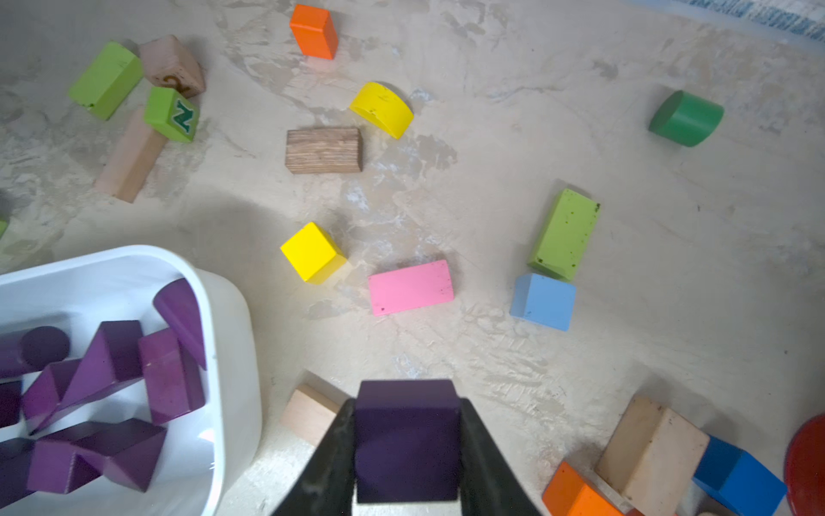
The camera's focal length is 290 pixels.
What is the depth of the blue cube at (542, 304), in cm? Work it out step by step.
True size ≈ 3.0 cm
Edge pixels: (537, 323), (549, 278)
Size in pixels = sqrt((549 - 537)^2 + (323 - 278)^2) = 47 px
Depth = focal length * true size / size in pixels = 290 * 3.0 / 47 = 18.5 cm
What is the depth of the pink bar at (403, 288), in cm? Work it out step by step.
True size ≈ 6.1 cm
Edge pixels: (370, 296), (450, 279)
Size in pixels = sqrt((450 - 370)^2 + (296 - 279)^2) = 82 px
Depth = focal length * true size / size in pixels = 290 * 6.1 / 82 = 21.6 cm
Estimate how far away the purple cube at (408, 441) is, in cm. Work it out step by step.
True size ≈ 3.0 cm
Edge pixels: (355, 441), (459, 441)
Size in pixels = 459 - 355 = 104 px
Depth = focal length * true size / size in pixels = 290 * 3.0 / 104 = 8.4 cm
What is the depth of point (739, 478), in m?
0.17
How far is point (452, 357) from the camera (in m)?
0.22
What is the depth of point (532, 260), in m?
0.22
